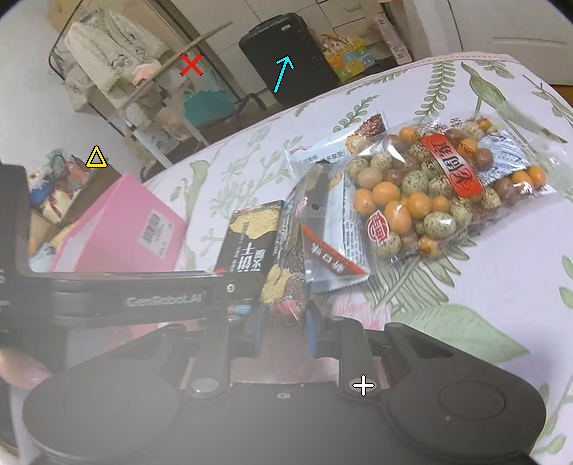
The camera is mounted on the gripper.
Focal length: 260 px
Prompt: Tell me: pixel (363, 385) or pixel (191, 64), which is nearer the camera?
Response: Pixel (363, 385) is closer to the camera.

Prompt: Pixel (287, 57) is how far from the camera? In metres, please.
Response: About 1.159 meters from the camera.

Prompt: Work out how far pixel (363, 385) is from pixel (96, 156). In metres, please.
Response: Around 2.103 meters, point to point.

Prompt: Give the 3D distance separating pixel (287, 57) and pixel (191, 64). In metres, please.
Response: Straight line: 0.722 meters.

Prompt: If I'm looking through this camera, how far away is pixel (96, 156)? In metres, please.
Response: I'd estimate 1.504 meters.

